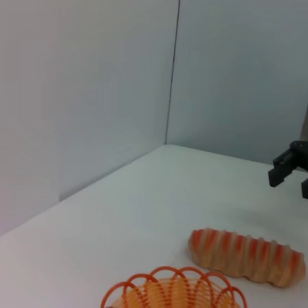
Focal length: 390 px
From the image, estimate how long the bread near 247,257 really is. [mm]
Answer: 139
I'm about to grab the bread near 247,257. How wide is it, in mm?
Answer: 47
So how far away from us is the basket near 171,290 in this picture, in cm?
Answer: 38.5
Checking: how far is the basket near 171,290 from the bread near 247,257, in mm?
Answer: 113
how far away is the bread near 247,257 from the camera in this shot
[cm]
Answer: 45.3
